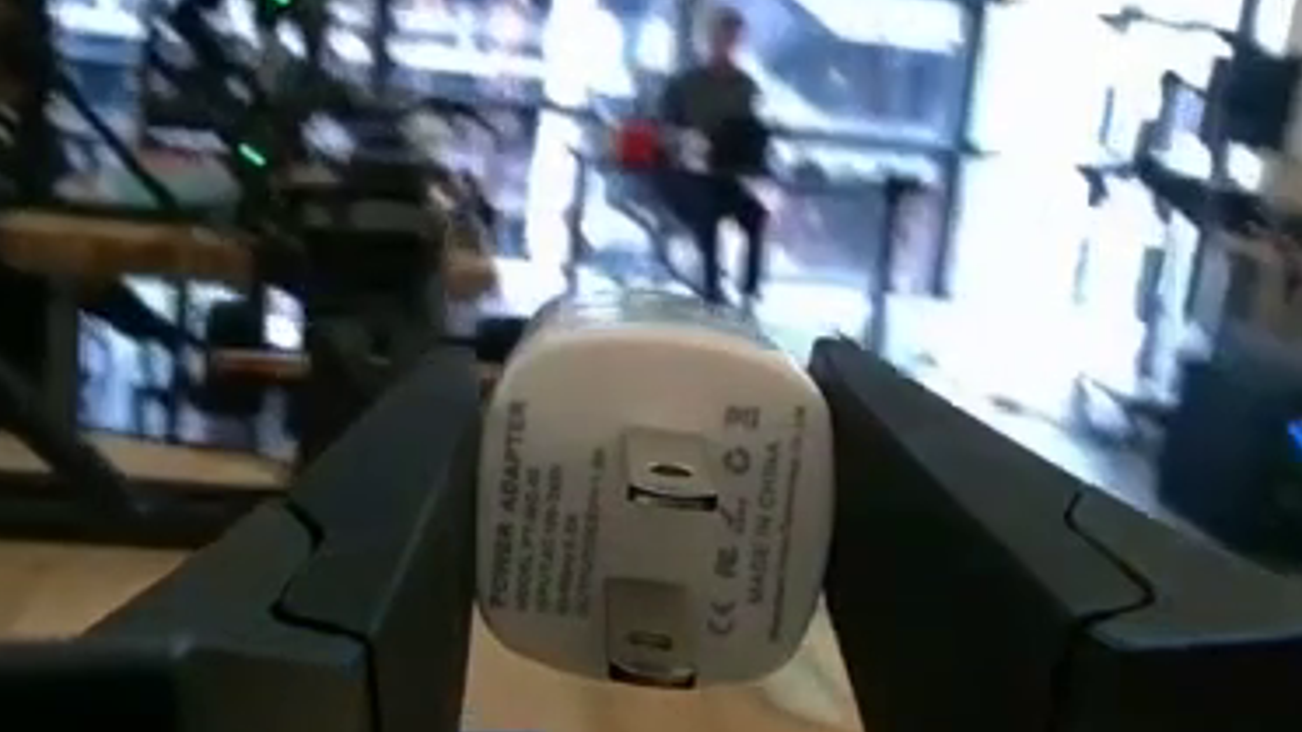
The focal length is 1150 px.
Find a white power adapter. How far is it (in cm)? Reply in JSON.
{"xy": [656, 422], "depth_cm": 9.7}
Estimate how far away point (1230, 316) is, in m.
3.561
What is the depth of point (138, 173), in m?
1.991
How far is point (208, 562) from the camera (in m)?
0.067
